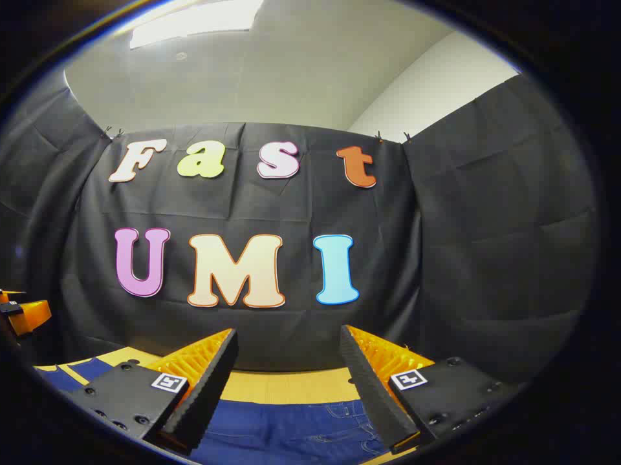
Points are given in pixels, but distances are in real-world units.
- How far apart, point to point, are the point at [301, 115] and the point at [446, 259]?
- 206.4cm
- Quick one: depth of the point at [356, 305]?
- 73.3cm
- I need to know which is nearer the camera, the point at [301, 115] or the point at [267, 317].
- The point at [267, 317]
